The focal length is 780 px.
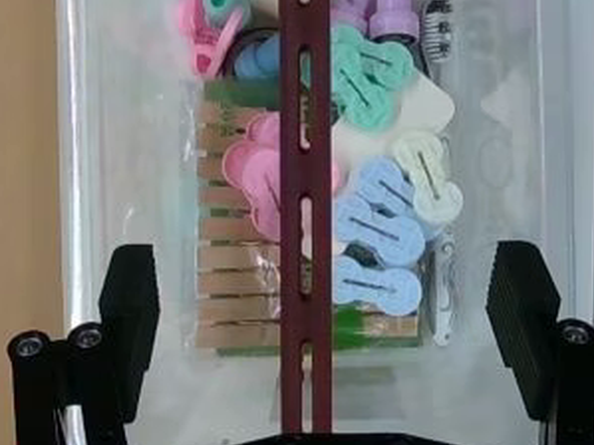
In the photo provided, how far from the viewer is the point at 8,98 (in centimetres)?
49.7

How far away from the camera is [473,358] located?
17.23 inches

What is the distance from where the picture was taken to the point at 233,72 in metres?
0.434

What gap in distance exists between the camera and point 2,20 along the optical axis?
0.493 metres

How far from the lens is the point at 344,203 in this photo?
40.5cm

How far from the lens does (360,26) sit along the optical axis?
43.0cm

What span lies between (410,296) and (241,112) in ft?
0.438

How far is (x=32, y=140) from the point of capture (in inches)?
19.63

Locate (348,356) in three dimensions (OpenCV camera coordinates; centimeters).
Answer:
(2.9, 7.4, 44.0)

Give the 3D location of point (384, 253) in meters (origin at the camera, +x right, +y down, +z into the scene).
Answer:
(0.045, 0.015, 0.403)

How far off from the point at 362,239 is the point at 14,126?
0.247 metres

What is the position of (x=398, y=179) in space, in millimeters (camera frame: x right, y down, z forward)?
(53, -23, 412)

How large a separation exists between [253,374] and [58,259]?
16.6cm

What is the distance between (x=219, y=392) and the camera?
405 millimetres

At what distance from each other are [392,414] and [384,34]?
202mm

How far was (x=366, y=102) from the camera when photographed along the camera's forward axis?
0.411 metres

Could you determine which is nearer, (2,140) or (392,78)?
(392,78)

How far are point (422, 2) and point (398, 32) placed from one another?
31 millimetres

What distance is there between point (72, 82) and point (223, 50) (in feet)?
0.464
